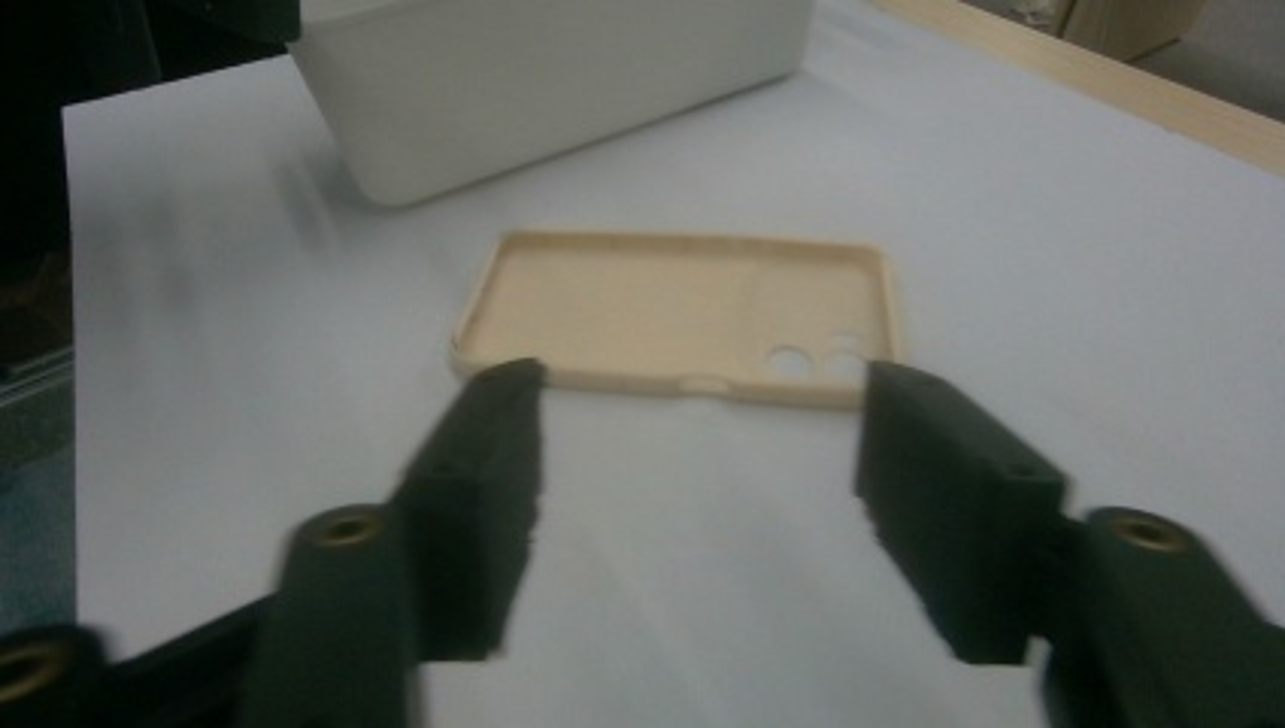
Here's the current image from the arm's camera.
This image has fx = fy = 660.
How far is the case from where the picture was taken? Approximately 26.7 centimeters
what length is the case Approximately 17.0 centimeters
